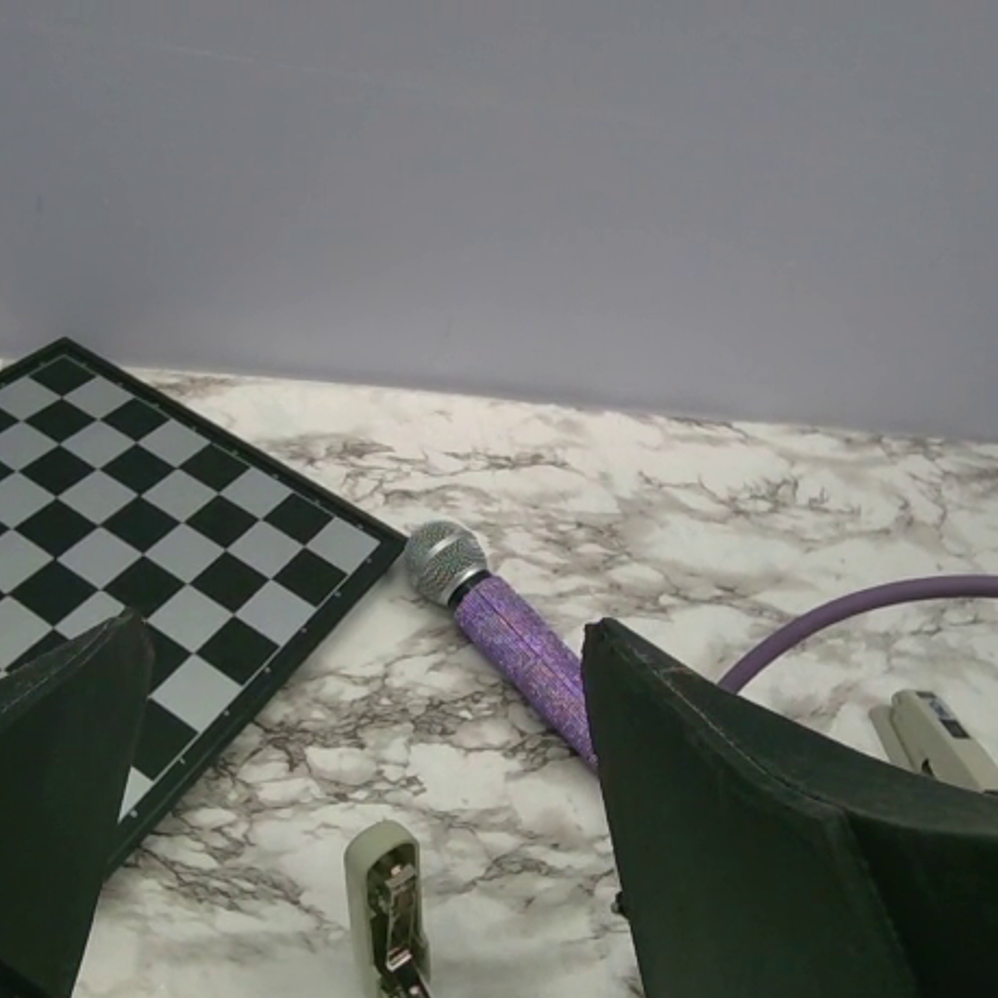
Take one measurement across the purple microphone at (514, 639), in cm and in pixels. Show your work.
True size ~ 4.1 cm
Edges: (491, 662), (540, 615)
Size in pixels = sqrt((540 - 491)**2 + (662 - 615)**2) = 68 px
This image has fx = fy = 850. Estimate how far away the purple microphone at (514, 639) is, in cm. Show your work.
Depth = focal length * true size / size in pixels = 850 * 4.1 / 68 = 51.2 cm
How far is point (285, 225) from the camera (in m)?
0.61
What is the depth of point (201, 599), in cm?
50.8
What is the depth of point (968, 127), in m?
0.60
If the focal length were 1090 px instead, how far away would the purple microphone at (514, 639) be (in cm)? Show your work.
Depth = focal length * true size / size in pixels = 1090 * 4.1 / 68 = 65.7 cm
